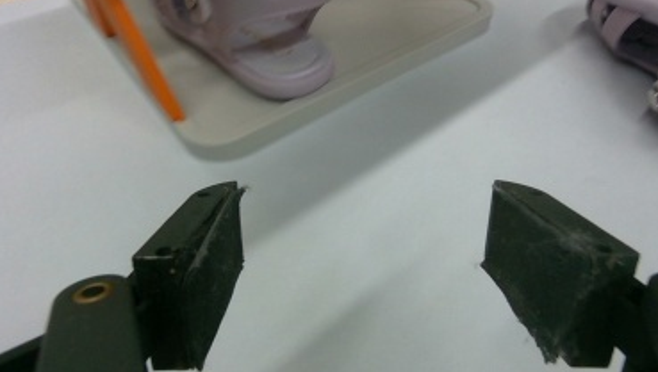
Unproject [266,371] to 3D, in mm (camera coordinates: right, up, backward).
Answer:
(-21, -64, -134)

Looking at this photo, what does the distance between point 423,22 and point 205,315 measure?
0.259m

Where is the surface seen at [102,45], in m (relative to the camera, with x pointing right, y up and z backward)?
(-0.157, 0.098, -0.267)

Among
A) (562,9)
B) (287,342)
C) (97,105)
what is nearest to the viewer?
(287,342)

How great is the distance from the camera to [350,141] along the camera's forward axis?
0.674 ft

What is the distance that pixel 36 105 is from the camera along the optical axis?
0.739ft

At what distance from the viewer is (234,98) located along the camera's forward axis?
0.707ft

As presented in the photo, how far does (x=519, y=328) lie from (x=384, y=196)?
77 mm

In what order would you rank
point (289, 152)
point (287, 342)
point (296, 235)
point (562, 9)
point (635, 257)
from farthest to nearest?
point (562, 9)
point (289, 152)
point (296, 235)
point (287, 342)
point (635, 257)

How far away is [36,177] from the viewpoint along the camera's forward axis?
0.623 ft

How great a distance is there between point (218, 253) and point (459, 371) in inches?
3.95

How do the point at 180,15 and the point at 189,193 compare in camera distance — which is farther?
the point at 180,15

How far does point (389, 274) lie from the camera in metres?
0.157

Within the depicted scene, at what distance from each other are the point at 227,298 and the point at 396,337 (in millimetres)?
79

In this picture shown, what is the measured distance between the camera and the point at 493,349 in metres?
0.138

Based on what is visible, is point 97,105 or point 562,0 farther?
point 562,0

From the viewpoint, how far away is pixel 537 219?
0.076 m

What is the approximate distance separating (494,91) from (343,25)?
112 mm

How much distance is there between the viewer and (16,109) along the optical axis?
224 mm

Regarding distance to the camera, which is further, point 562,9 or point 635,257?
point 562,9

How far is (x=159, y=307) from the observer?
6.6 centimetres

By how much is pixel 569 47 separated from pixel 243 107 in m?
0.229

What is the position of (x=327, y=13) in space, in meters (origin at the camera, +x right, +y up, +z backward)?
(-0.001, 0.127, -0.282)
